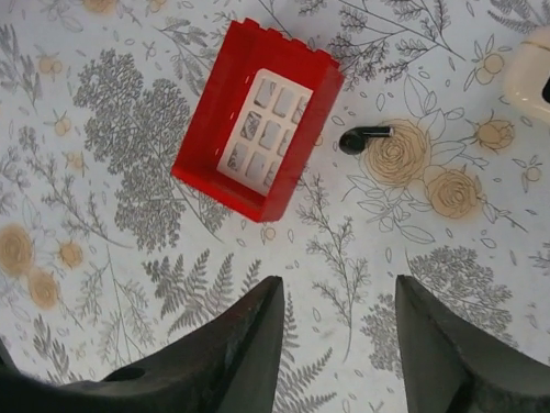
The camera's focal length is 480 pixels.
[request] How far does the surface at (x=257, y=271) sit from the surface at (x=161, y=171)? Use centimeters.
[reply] 9.6 cm
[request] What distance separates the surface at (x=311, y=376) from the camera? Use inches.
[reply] 11.6 in
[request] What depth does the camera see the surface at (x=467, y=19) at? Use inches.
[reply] 10.0 in
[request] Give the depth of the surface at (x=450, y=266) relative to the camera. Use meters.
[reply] 0.258 m
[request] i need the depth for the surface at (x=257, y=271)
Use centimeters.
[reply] 30.8 cm
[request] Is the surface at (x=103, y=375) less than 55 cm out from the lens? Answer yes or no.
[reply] yes
